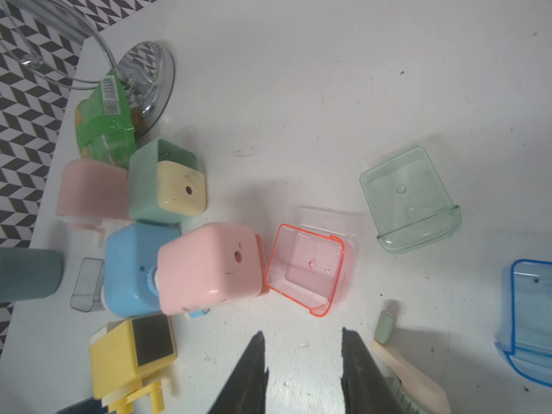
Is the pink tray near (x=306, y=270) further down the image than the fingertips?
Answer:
No.
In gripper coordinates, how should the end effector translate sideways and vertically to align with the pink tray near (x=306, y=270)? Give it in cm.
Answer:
The gripper should go 1.4 cm to the right and 6.0 cm down.
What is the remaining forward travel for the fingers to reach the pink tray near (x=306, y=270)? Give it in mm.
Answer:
Approx. 105 mm.
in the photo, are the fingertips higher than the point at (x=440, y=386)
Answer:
Yes.
